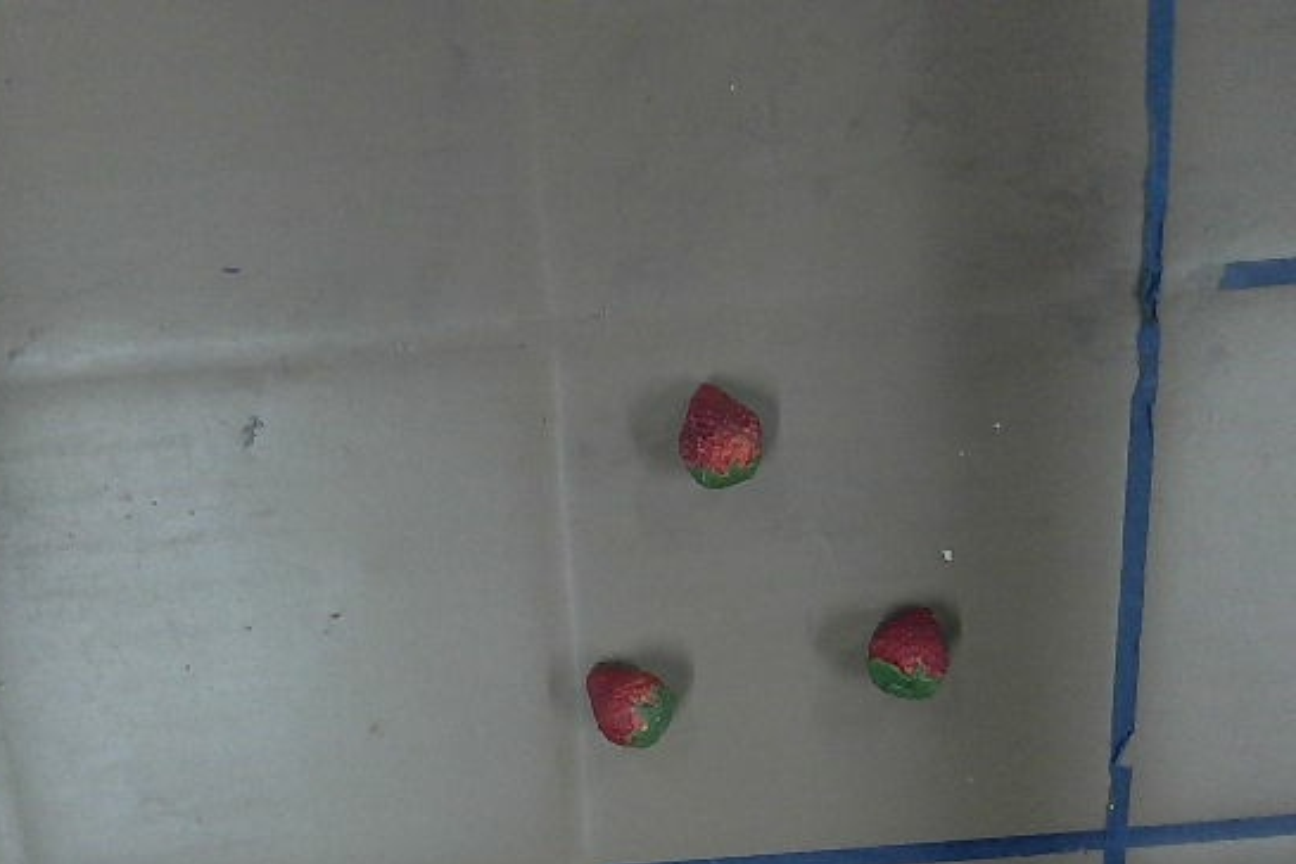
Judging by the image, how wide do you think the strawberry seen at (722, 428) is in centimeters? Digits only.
3.1
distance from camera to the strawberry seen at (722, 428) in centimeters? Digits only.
40.9
